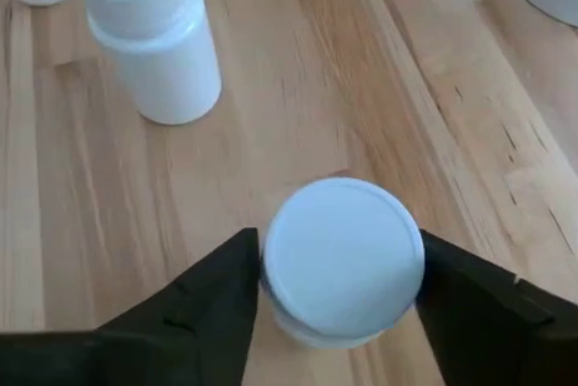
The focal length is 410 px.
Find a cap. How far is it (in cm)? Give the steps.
Pixel: (345, 247)
Edge pixels: (264, 257), (423, 257)
Apparent size = 423 - 264 = 159 px
Physical size ~ 3.4 cm
Distance from the camera = focal length * physical size / apparent size = 410 * 3.4 / 159 = 8.8 cm
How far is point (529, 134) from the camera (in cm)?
18.1
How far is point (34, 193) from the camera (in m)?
0.16
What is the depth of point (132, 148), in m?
0.17
